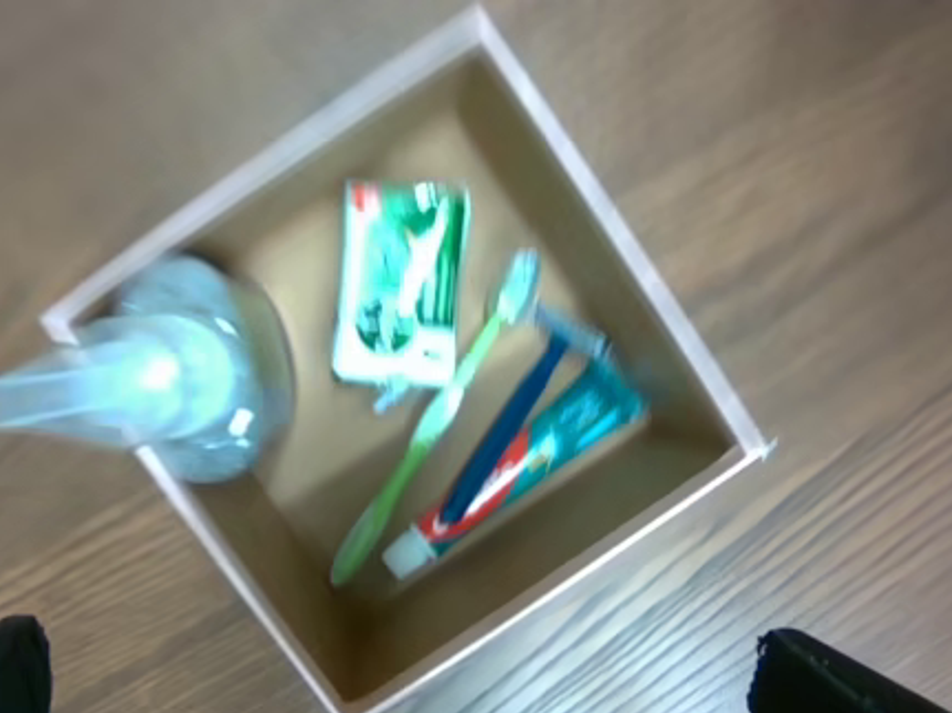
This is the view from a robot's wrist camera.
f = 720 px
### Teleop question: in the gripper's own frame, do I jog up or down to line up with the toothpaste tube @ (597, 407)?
To aim directly at the toothpaste tube @ (597, 407), the end effector must shift, in its own frame, down.

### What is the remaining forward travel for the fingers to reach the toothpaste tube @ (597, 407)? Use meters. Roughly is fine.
The toothpaste tube @ (597, 407): 0.25 m.

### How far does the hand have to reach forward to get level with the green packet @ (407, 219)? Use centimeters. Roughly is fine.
Roughly 25 cm.

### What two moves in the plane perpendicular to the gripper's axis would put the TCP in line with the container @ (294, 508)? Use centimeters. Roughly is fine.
To center the container @ (294, 508) on the tool axis, the gripper moves 6 cm left and 14 cm down.

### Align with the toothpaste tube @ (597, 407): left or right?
Right, as far as I can tell.

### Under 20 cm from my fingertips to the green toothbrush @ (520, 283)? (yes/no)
No

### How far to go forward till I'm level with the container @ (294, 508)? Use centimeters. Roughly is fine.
23 cm in the pointing direction.

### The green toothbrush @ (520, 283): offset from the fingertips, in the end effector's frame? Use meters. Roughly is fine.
Shift 0.06 m right, 0.03 m down and 0.27 m forward.

